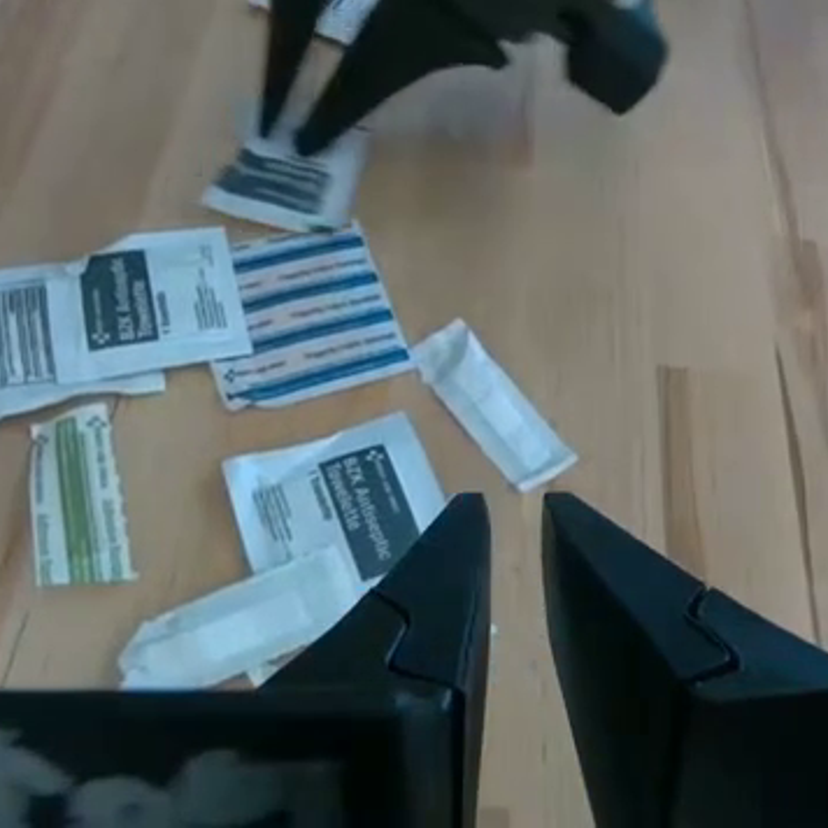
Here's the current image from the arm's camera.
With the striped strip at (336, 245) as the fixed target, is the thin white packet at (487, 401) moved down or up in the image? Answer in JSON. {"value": "up"}
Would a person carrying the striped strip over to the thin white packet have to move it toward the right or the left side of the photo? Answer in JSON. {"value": "right"}
